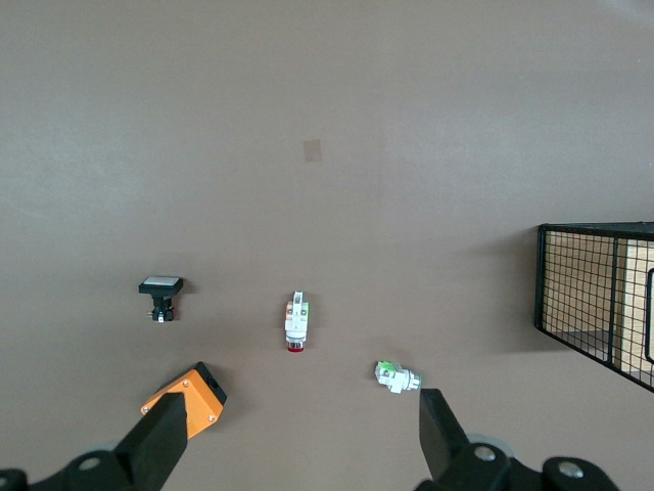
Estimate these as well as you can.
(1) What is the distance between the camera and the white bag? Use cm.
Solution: This photo doesn't show any white bag.
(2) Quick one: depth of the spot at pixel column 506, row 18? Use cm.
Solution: 54.2 centimetres.
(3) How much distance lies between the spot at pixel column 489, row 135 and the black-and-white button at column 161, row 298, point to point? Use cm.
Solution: 51.3 centimetres.
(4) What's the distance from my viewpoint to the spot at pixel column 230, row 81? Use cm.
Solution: 54.0 centimetres.
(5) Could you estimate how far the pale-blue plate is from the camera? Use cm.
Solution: I can't find the pale-blue plate in this picture.
